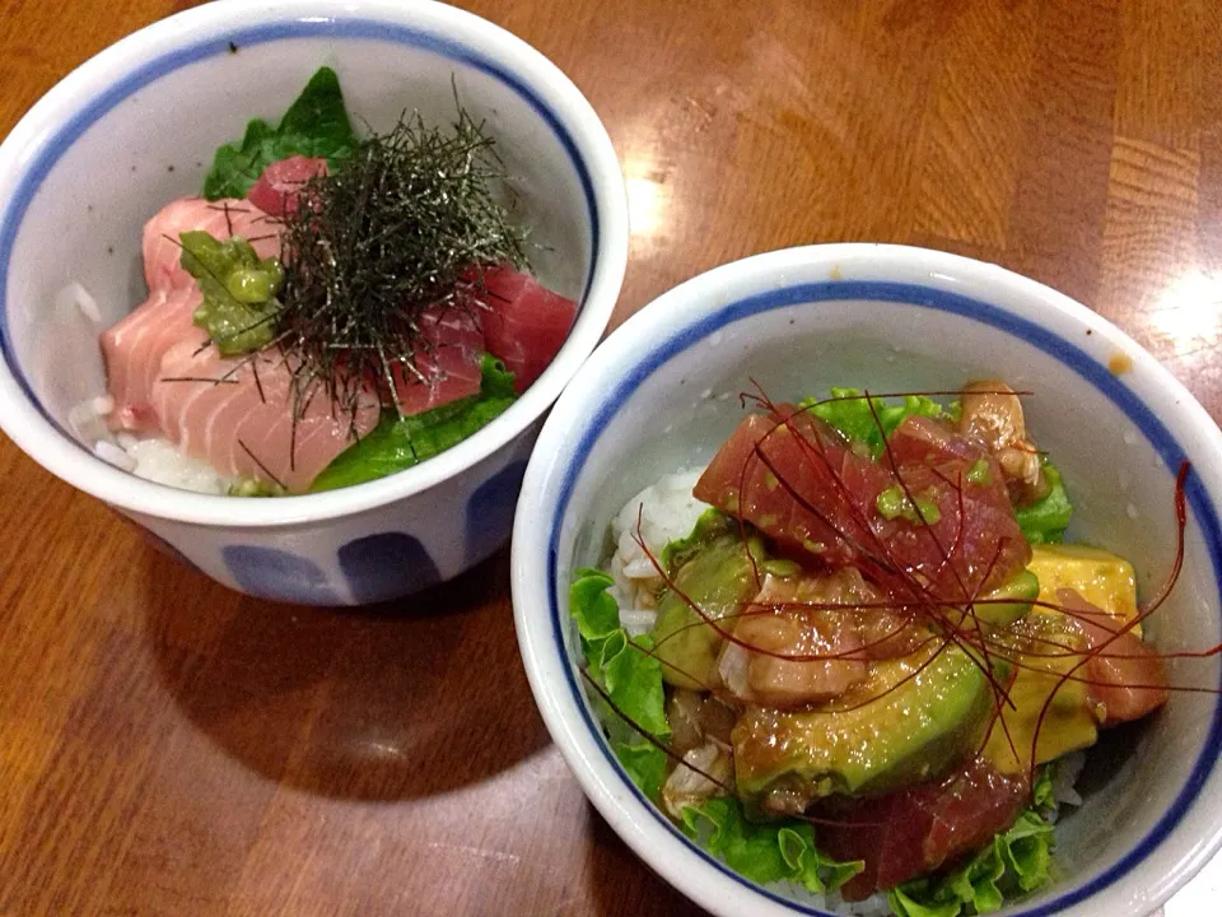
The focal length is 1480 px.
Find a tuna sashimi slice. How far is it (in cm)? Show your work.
Position in the image: (253, 418)
Opposite edges: (159, 390), (348, 446)
Span in the image = √((348 − 159)² + (446 − 390)²) = 197 px
Physical span ≈ 4.0 cm
Distance = focal length × physical span / span in the image = 1480 × 4.0 / 197 = 30.1 cm
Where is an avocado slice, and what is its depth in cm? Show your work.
Position in the image: (868, 731)
Opposite edges: (736, 774), (990, 690)
Span in the image = √((990 − 736)² + (774 − 690)²) = 268 px
Physical span ≈ 4.5 cm
Distance = focal length × physical span / span in the image = 1480 × 4.5 / 268 = 24.9 cm
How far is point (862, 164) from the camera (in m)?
0.388
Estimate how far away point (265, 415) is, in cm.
30.0
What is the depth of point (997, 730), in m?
0.262
